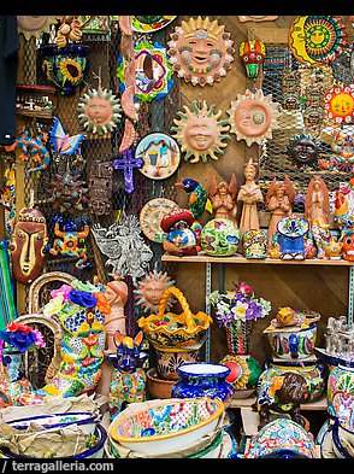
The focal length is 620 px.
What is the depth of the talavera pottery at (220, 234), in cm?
319.1
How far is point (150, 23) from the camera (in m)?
3.400
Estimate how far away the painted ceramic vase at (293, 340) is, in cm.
319.1
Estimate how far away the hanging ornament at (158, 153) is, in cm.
342.4
